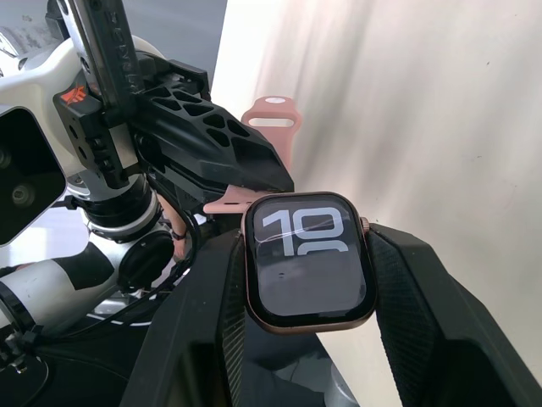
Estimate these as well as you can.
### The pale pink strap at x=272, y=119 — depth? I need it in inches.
approx. 7 inches

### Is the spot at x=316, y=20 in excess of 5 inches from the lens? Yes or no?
yes

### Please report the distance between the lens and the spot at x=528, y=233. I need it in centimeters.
approx. 11 centimeters

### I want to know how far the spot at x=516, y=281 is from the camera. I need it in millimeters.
approx. 111 millimeters

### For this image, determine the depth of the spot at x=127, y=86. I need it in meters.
approx. 0.12 meters

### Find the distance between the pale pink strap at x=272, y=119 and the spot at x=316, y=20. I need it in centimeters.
approx. 15 centimeters

